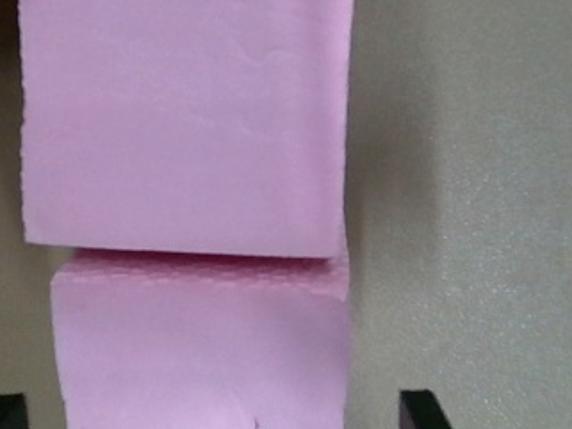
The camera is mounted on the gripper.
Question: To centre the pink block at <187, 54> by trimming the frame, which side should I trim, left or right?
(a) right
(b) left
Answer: a

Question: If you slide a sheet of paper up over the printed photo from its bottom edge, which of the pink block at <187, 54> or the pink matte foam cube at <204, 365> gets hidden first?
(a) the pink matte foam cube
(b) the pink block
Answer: a

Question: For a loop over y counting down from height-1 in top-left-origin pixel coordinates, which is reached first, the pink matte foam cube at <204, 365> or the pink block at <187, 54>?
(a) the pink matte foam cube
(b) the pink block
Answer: a

